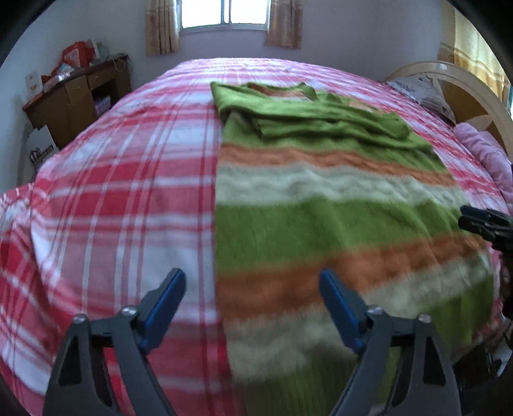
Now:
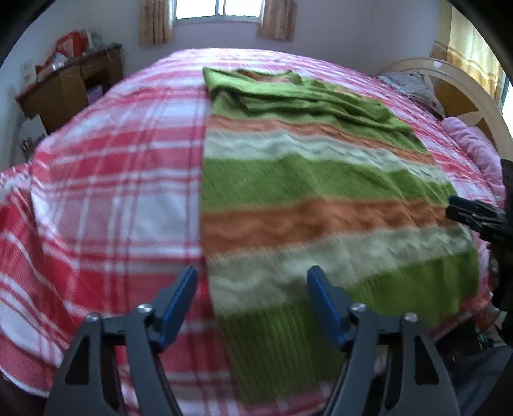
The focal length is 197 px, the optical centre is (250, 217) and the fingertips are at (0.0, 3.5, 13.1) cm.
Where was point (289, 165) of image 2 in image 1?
[312, 210]
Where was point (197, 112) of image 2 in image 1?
[206, 138]
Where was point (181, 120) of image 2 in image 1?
[189, 148]
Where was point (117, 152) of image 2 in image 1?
[118, 188]
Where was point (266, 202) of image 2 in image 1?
[288, 260]
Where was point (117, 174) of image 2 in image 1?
[120, 217]
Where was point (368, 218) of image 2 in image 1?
[394, 267]
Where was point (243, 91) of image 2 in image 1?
[256, 112]
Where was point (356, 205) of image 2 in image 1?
[383, 254]
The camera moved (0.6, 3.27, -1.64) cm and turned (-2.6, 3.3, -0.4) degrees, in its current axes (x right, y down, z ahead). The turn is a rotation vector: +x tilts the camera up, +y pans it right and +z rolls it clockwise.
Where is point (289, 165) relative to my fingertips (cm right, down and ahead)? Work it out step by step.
Match in image 1: (312, 210)
Lens distortion: small
With the camera's turn undone = (312, 210) rotated by (2.6, -3.3, 0.4) degrees = (300, 202)
Disparity in y = 202 - 165 = 37 px
Pixels from centre = 202 - 217 = -15 px
Depth = (focal length * move down - pixels from centre * move ahead) / disparity = (197 * 3.27 - (-15) * (-1.64)) / 37 = (644.19 - 24.6) / 37 = 619.59 / 37 = 16.7 cm
Right of the camera ~ 3.4 cm
Down from the camera ~ -4.6 cm
From the fingertips = (right, down, depth) - fingertips = (3.4, -4.6, 16.7) - (0.0, 3.5, 13.1) = (3.4, -8.1, 3.6) cm
Would closing now pinch that exact spot? no
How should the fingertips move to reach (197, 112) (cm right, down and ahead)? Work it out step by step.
Match in image 1: (206, 138)
Lens distortion: too large to triangulate
Estimated depth ~ 21.3 cm
Right of the camera ~ -6.7 cm
Down from the camera ~ -13.1 cm
From the fingertips = (right, down, depth) - fingertips = (-6.7, -13.1, 21.3) - (0.0, 3.5, 13.1) = (-6.7, -16.6, 8.2) cm
Would closing now pinch that exact spot? no
